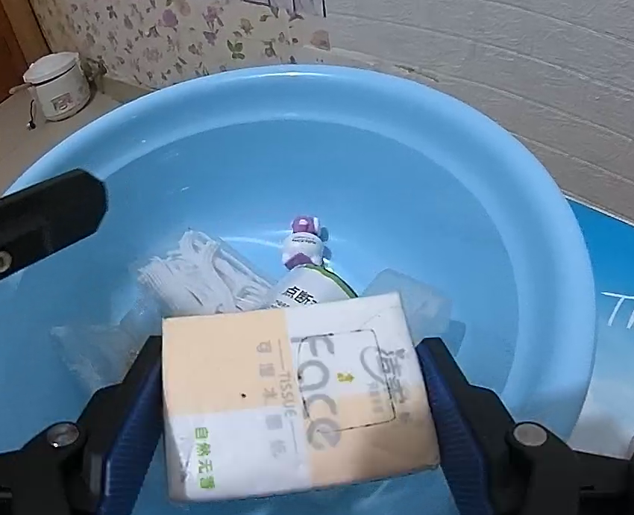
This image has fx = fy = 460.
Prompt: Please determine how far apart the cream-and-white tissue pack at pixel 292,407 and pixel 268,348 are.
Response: 16 millimetres

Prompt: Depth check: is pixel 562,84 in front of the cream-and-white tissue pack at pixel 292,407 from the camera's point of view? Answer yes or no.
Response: no

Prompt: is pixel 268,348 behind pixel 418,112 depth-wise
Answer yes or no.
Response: no

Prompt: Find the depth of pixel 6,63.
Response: 1693 millimetres

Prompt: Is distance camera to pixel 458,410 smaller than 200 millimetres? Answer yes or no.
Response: yes

